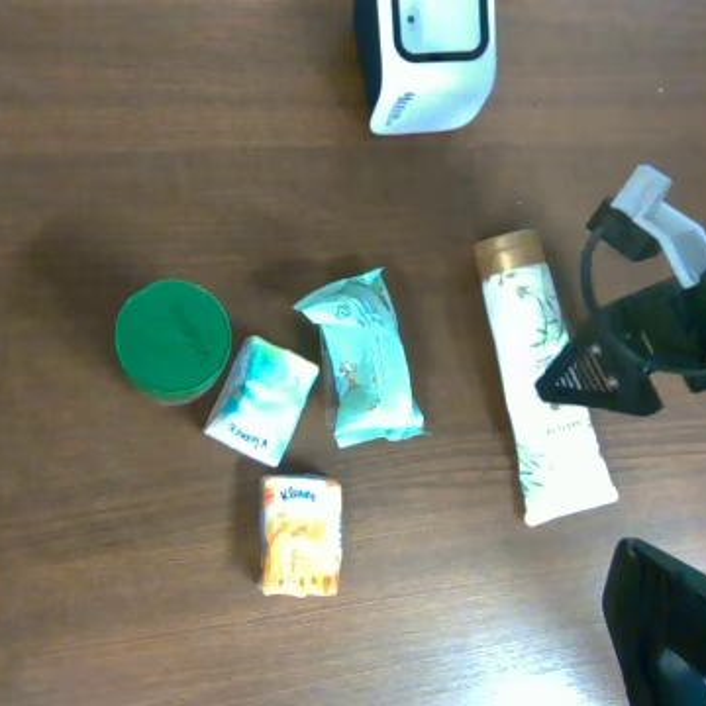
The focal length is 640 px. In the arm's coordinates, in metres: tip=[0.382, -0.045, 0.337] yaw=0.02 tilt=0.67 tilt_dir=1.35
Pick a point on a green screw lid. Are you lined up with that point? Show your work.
Green screw lid: pixel (173, 334)
Spot straight below the gripper: (198, 499)
Offset right in the picture ≈ -0.020 m
Offset up in the picture ≈ 0.093 m
Picture right, in the arm's axes = (cos(yaw), sin(yaw)) = (cos(0.02), sin(0.02)) = (1.000, 0.020)
Picture up, in the arm's axes = (-sin(yaw), cos(yaw)) = (-0.020, 1.000)
Move = offset right * picture right + offset up * picture up = -0.020 * (1.000, 0.020) + 0.093 * (-0.020, 1.000) = (-0.022, 0.093) m
Goal = tip + move = (0.382, -0.045) + (-0.022, 0.093) = (0.360, 0.048) m
Length of the move = sqrt((-0.022)^2 + 0.093^2) = 0.096 m
Lined up (within 0.02 m)? 0.096 >= 0.02, so no
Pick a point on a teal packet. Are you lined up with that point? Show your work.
Teal packet: pixel (348, 306)
Spot straight below the gripper: (198, 499)
Offset right in the picture ≈ 0.091 m
Offset up in the picture ≈ 0.125 m
Picture right, in the arm's axes = (cos(yaw), sin(yaw)) = (cos(0.02), sin(0.02)) = (1.000, 0.020)
Picture up, in the arm's axes = (-sin(yaw), cos(yaw)) = (-0.020, 1.000)
Move = offset right * picture right + offset up * picture up = 0.091 * (1.000, 0.020) + 0.125 * (-0.020, 1.000) = (0.088, 0.127) m
Goal = tip + move = (0.382, -0.045) + (0.088, 0.127) = (0.470, 0.082) m
Length of the move = sqrt(0.088^2 + 0.127^2) = 0.155 m
Lined up (within 0.02 m)? 0.155 >= 0.02, so no
